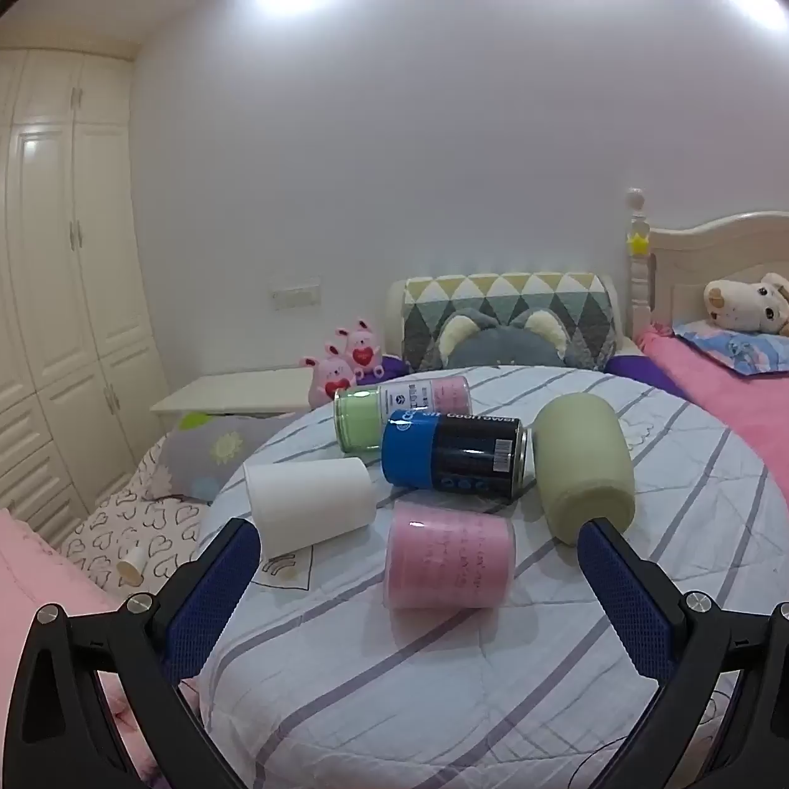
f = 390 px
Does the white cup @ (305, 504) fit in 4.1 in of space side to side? yes
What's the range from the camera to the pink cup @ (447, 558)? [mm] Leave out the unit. 183
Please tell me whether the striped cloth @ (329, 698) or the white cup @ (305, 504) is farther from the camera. white cup
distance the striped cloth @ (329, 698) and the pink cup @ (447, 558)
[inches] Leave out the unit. 4.0
